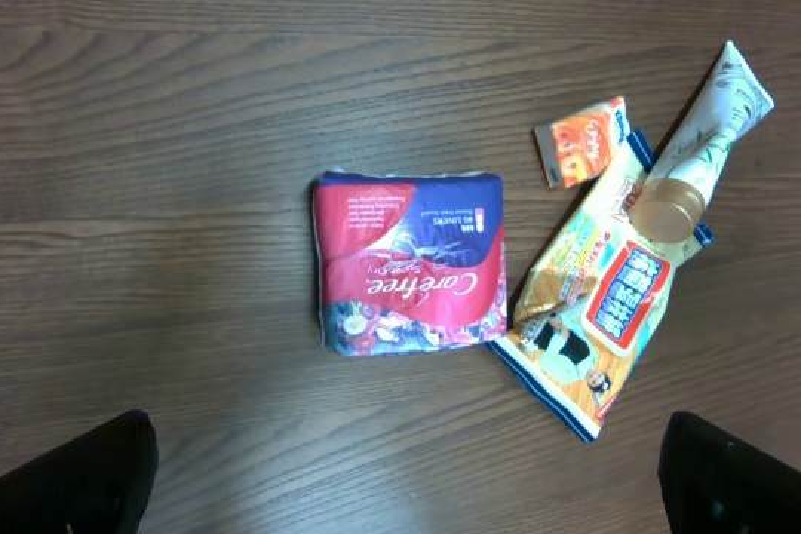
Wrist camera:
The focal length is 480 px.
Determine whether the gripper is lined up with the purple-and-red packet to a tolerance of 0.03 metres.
Nope.
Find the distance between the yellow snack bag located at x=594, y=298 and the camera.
0.387 metres.
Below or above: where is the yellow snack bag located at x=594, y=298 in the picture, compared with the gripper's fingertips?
Above.
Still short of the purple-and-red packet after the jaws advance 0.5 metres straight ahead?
Nope.
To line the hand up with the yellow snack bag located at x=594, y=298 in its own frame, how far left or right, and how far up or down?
0.157 metres to the right, 0.121 metres down.
